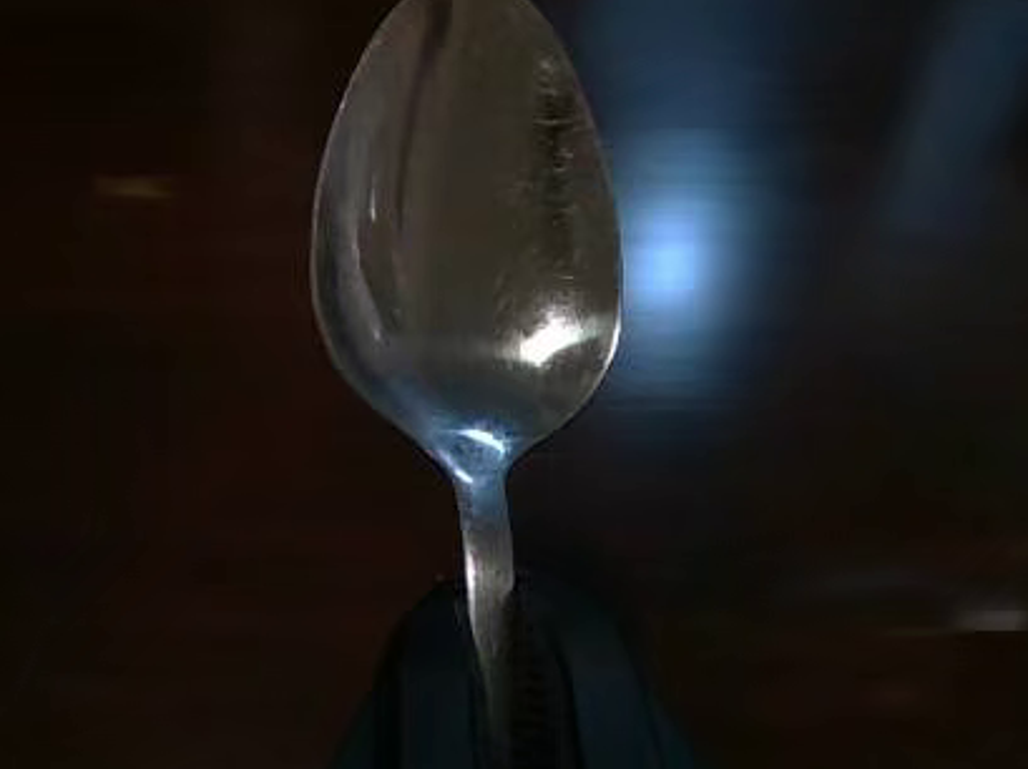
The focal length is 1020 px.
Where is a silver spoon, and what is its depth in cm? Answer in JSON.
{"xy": [466, 227], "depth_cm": 11.9}
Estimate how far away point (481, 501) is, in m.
0.118
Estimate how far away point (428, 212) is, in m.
0.119
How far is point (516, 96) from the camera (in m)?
0.121
